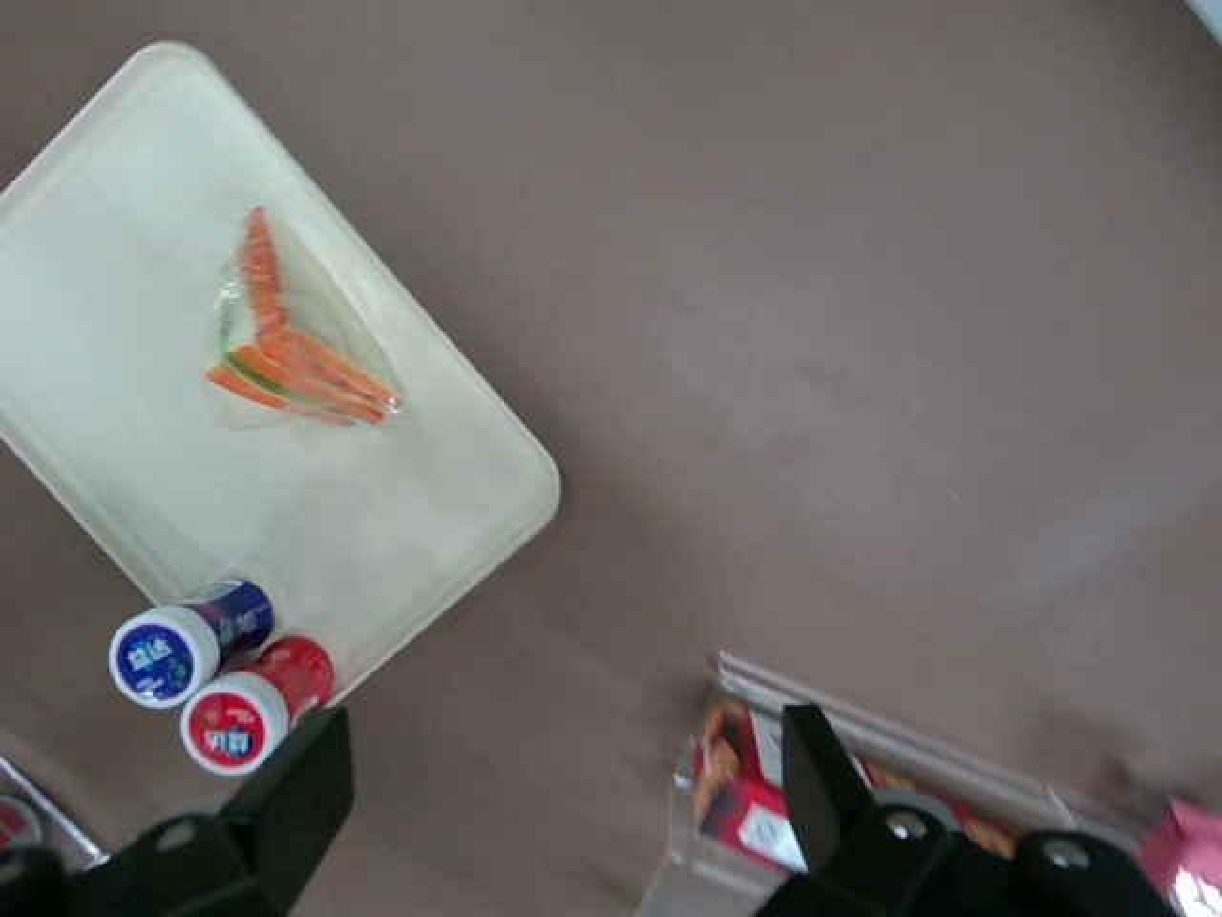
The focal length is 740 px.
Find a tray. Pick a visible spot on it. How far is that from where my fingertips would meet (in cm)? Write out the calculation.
Where the fingertips would meet: at (573, 712), depth ≈ 15.5 cm
Tray: at (367, 530), depth ≈ 47.4 cm
Ahead = object depth - fingertip depth = 47.4 - 15.5 = 31.9 cm
Right of the fingertips ≈ -15.3 cm
Down from the fingertips ≈ -0.8 cm
Distance = √(ahead² + right² + down²) = √(31.9² + (-15.3)² + (-0.8)²) = 35.4 cm
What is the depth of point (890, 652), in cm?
46.6
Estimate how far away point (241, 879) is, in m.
0.083
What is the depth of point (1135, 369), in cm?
43.9
